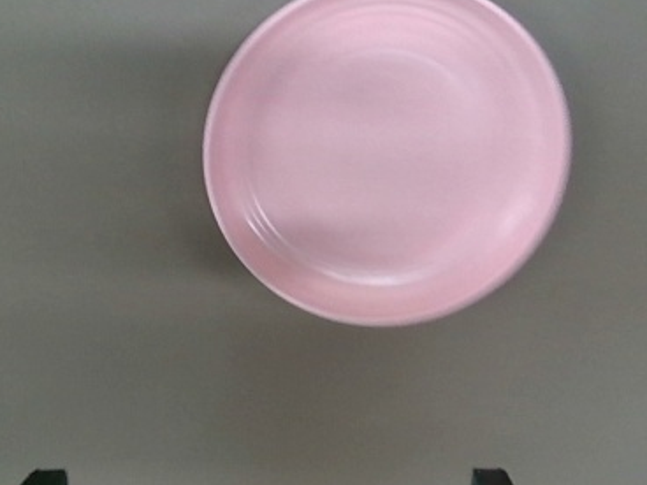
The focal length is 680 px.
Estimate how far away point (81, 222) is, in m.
0.403
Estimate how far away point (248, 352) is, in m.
0.441
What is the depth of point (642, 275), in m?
0.426
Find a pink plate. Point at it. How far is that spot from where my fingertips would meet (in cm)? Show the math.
Where the fingertips would meet: pixel (272, 484), depth ≈ 16.4 cm
Pink plate: pixel (389, 146), depth ≈ 39.0 cm
Forward = object depth - fingertip depth = 39.0 - 16.4 = 22.6 cm
Right of the fingertips ≈ 5.3 cm
Down from the fingertips ≈ -10.8 cm
Total distance = sqrt(forward^2 + right^2 + down^2) = sqrt(22.6^2 + 5.3^2 + (-10.8)^2) = 25.6 cm
